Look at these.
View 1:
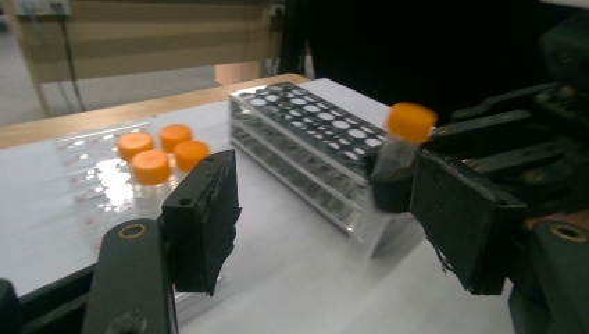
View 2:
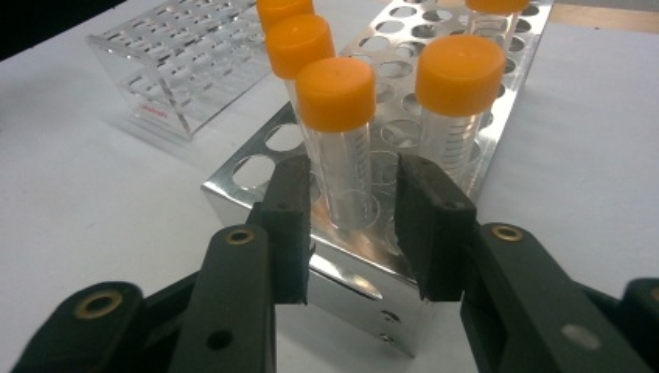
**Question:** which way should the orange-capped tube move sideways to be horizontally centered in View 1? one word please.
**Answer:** right

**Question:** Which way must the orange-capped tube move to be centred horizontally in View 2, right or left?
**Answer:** left

